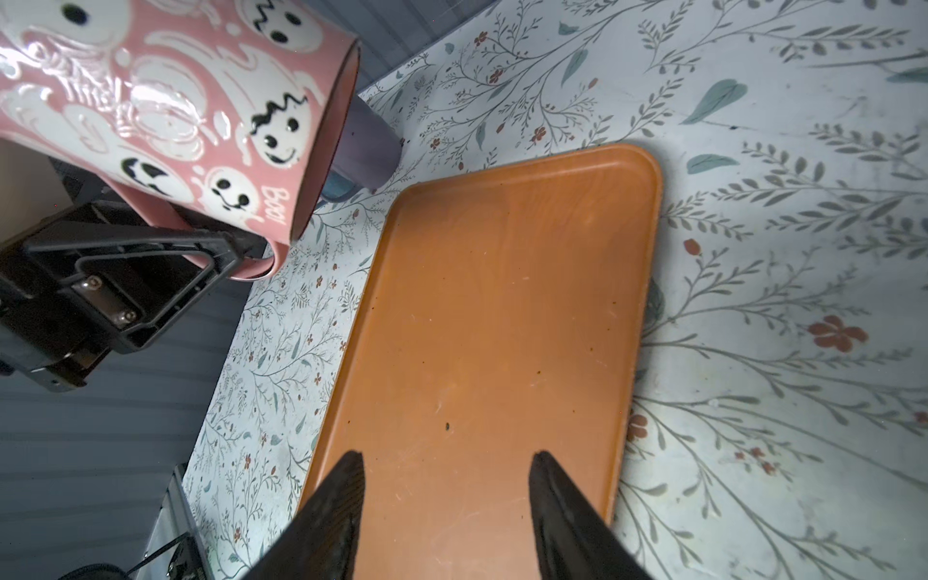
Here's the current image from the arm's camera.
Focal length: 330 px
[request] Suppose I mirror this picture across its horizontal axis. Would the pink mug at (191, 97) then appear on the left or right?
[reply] left
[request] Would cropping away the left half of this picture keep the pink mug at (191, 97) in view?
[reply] no
